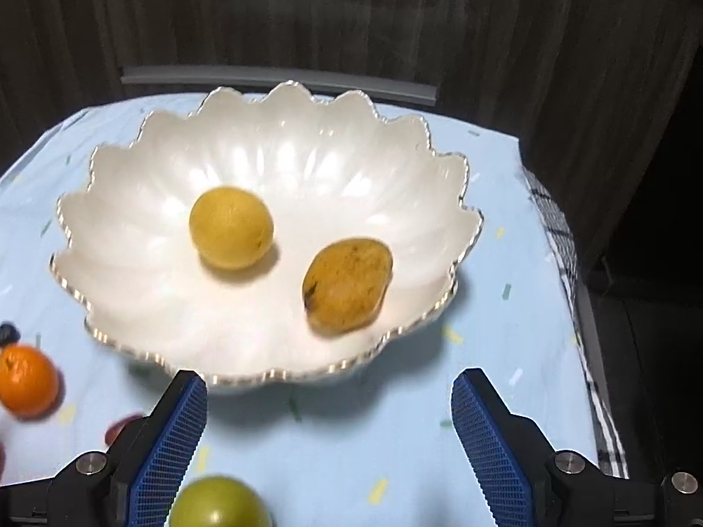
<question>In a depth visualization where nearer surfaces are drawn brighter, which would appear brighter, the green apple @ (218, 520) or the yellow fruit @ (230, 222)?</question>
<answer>The green apple.</answer>
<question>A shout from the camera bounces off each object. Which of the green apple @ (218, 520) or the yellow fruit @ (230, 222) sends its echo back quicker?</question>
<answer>The green apple.</answer>
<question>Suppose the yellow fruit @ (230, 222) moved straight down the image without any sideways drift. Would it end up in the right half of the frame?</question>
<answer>No.</answer>
